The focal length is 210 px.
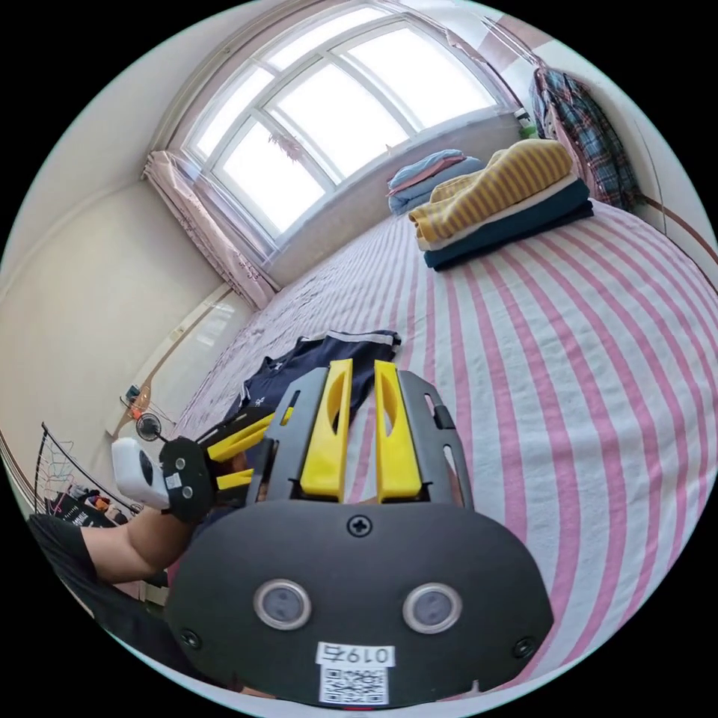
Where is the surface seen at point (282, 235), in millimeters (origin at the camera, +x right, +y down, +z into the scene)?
(-1119, -1808, 2523)

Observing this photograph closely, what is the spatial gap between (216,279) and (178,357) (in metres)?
1.372

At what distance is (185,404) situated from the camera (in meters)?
1.816

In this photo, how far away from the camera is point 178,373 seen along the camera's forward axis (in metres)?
1.858

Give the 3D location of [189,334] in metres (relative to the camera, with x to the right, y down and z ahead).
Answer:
(-2.161, -0.369, 2.094)

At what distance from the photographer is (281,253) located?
2496 millimetres

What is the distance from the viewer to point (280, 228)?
2541 mm

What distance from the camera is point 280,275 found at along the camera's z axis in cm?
274.0

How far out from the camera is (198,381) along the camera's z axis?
2026mm

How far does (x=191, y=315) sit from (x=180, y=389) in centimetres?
99.4

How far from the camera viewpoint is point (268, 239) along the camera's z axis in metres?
2.603

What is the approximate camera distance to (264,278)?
2.731m

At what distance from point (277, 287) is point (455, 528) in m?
3.281

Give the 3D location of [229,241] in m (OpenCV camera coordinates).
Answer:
(-1.882, -1.734, 2.334)

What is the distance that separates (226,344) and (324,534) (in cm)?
301.4

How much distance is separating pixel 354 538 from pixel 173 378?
108.73 inches

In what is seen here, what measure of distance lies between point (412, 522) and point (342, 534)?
1.8 centimetres

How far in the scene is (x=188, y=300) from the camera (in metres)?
2.190
